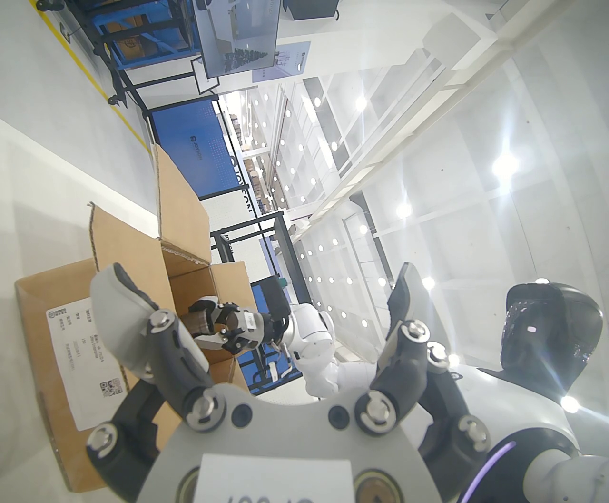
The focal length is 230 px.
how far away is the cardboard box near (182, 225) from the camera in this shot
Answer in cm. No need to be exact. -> 33 centimeters
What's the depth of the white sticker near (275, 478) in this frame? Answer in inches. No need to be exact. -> 2 inches
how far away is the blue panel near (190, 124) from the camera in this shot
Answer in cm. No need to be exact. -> 320 centimeters
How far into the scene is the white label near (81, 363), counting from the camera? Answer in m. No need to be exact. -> 0.20 meters
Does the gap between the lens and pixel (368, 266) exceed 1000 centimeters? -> No
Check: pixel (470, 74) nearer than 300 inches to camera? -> Yes
